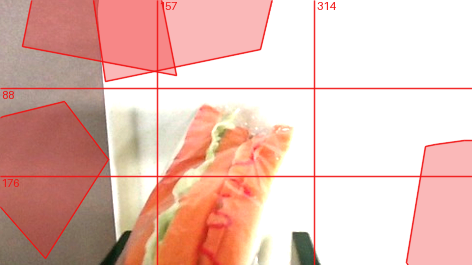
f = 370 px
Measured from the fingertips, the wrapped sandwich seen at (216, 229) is 44 mm away.
